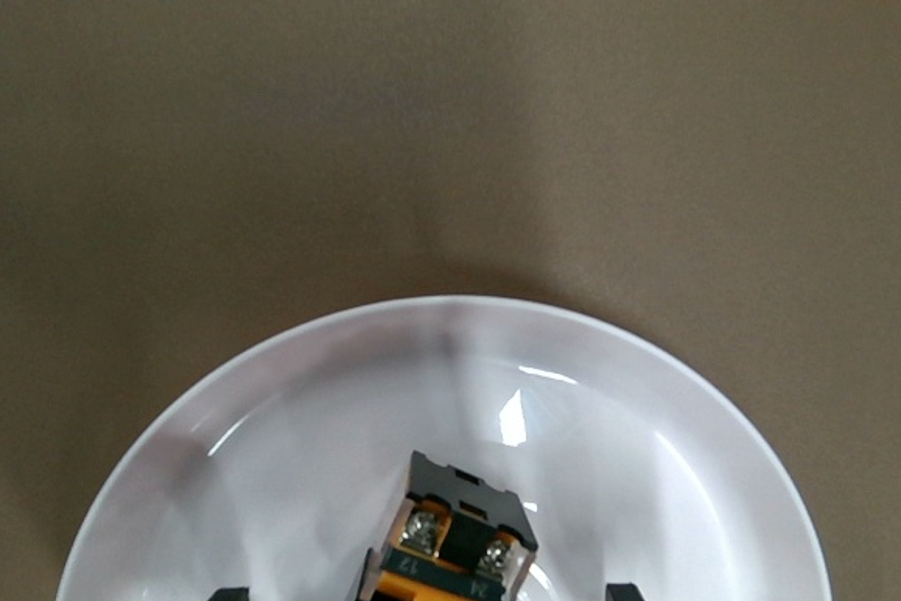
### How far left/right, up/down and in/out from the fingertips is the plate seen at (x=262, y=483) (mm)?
Left: 38mm / up: 36mm / back: 16mm.

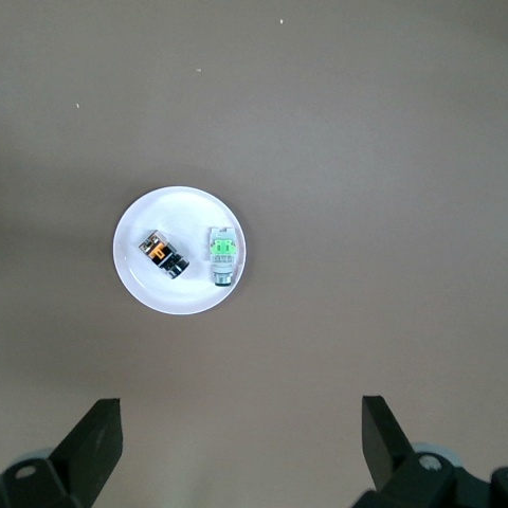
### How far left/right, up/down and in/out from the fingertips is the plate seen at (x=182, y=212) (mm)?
Left: 106mm / up: 72mm / forward: 427mm.

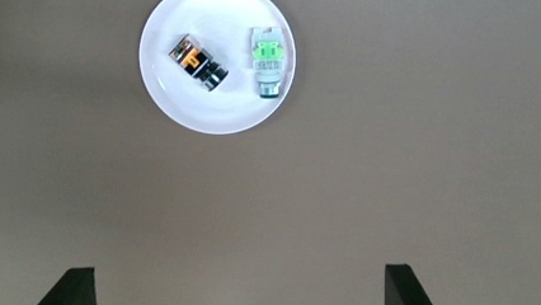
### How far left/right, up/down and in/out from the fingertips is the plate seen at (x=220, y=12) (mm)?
Left: 46mm / up: 110mm / forward: 433mm.

